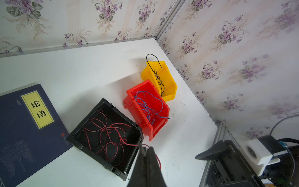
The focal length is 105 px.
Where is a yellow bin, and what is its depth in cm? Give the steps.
Position in the image: (170, 87)
Endpoints: (146, 63), (176, 92)
Size in the image = sqrt((176 - 146)**2 + (92 - 63)**2) = 42 px
Actual size ~ 19.2 cm
Distance from the camera = focal length * actual size / size in the image = 105 * 19.2 / 42 = 48.0 cm
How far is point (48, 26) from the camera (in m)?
0.326
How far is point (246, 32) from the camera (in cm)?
52.1
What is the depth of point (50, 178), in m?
0.238
